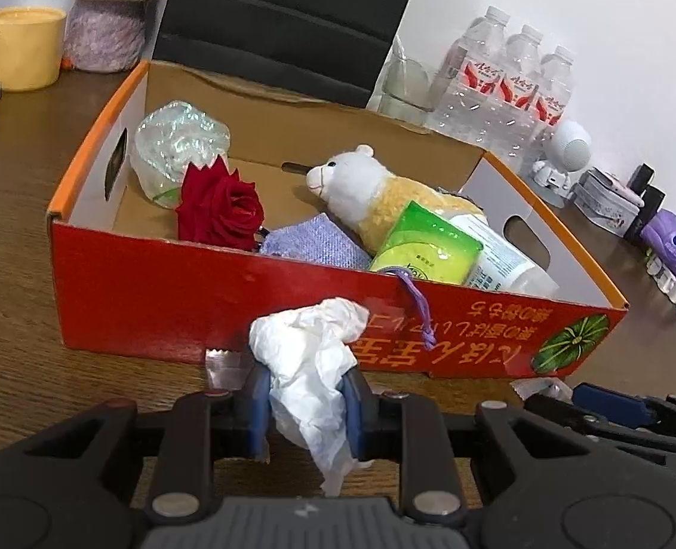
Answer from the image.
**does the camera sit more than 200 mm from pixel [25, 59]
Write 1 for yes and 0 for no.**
1

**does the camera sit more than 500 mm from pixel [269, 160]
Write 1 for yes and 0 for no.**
0

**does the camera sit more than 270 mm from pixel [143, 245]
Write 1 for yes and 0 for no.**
0

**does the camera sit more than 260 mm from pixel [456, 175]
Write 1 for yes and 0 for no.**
1

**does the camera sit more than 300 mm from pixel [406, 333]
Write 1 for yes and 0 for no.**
0

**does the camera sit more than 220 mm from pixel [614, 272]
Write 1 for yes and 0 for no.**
1

